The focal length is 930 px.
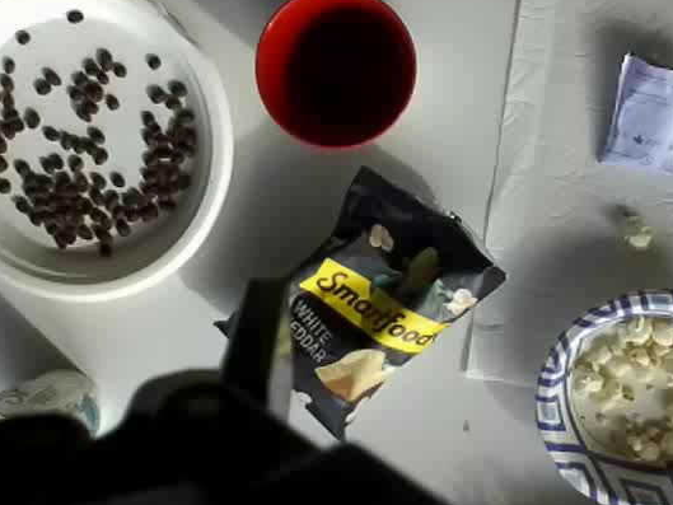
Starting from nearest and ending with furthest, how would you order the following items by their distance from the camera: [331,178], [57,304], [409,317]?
[409,317], [331,178], [57,304]

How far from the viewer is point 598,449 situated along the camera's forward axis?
62.3 centimetres

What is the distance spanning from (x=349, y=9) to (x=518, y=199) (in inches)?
6.81

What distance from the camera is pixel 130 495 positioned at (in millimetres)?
114

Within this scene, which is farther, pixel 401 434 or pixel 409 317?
pixel 401 434

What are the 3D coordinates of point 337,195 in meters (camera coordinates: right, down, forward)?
(0.001, -0.039, 0.622)

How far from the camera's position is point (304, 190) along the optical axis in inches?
24.62

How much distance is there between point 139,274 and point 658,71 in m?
0.362

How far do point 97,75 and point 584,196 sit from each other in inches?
13.07

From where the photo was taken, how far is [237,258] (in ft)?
2.110

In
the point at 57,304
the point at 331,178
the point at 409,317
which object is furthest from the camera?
the point at 57,304

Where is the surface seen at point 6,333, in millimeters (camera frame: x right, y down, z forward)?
(-236, 58, 682)

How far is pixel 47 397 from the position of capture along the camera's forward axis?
2.032ft

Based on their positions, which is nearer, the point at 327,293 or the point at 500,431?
the point at 327,293

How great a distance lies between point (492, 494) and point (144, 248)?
292mm

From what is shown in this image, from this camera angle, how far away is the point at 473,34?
586mm

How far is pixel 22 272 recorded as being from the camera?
0.649 m

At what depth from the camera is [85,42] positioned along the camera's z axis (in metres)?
0.622

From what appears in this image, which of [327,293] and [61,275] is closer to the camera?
[327,293]

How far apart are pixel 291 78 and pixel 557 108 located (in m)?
0.174

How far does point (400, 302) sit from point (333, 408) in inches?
3.44

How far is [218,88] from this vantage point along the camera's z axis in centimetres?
60.3

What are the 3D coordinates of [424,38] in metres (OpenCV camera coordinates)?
(0.056, -0.138, 0.592)
